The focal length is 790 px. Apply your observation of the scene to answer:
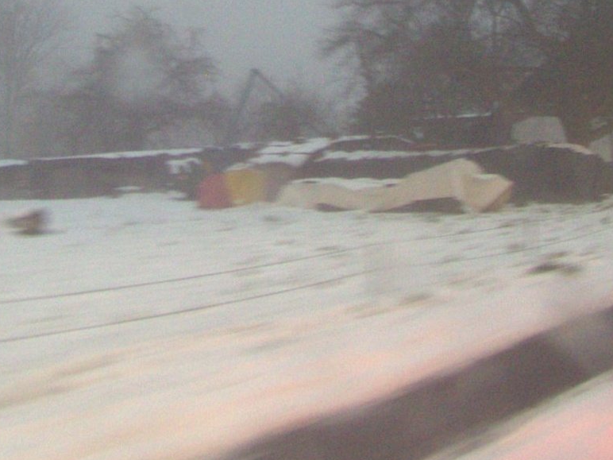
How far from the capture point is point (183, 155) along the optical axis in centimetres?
3226

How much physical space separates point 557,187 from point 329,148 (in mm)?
7043

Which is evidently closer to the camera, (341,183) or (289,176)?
(341,183)

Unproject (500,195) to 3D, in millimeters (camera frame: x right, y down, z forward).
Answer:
(4135, -789, 18189)

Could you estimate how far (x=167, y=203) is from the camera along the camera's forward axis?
78.4ft

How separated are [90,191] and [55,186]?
1855 millimetres

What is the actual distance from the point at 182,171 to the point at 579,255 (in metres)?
20.2

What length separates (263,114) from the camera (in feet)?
117

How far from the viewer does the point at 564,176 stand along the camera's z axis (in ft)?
66.7

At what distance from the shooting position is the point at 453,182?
18.1 meters

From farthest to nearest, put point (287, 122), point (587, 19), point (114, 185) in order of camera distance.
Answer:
point (287, 122) → point (114, 185) → point (587, 19)

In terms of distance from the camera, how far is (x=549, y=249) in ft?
28.5

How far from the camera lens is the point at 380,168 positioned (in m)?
23.0

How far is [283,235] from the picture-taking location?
12249 millimetres

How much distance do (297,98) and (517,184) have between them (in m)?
18.6

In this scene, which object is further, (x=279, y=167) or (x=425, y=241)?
(x=279, y=167)

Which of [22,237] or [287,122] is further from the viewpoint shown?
[287,122]

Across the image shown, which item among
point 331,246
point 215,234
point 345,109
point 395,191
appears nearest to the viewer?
point 331,246

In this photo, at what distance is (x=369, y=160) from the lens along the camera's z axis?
75.9 ft

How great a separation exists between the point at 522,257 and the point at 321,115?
28.4m

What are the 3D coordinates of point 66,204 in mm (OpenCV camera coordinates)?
(-7447, -709, 23833)

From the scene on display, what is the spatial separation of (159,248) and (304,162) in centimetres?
1417

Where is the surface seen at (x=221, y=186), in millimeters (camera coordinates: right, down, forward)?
(-2373, -1147, 21928)
